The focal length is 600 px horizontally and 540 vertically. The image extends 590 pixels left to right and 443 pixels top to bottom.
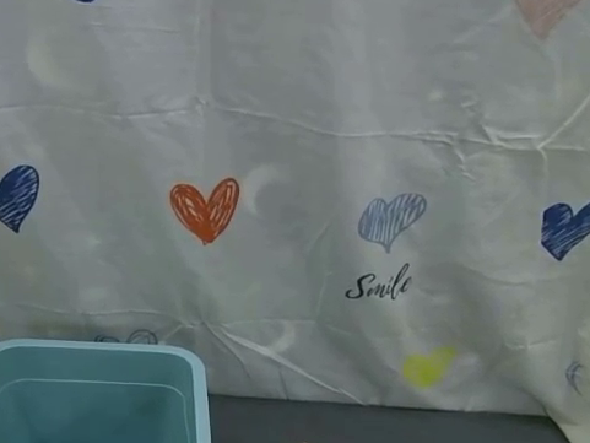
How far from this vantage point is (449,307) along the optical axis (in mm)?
759

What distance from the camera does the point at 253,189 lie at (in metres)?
0.631

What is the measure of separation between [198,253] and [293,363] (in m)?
0.238

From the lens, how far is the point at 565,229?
715 millimetres

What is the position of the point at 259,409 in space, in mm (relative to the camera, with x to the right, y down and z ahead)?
(-45, 282, 804)

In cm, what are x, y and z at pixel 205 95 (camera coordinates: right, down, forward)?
(-8.2, -12.6, 56.9)

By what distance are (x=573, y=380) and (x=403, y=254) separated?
1.007 feet

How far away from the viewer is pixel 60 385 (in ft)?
2.034

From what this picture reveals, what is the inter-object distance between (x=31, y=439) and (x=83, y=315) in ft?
0.558

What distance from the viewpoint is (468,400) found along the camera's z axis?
0.853 meters

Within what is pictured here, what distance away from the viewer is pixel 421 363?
79.6 centimetres

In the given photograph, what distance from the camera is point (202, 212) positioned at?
0.620 meters

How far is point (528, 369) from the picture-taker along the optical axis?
2.599 ft

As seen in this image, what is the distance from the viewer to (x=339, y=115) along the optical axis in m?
0.571

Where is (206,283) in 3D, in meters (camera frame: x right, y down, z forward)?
(-0.096, 0.074, 0.659)
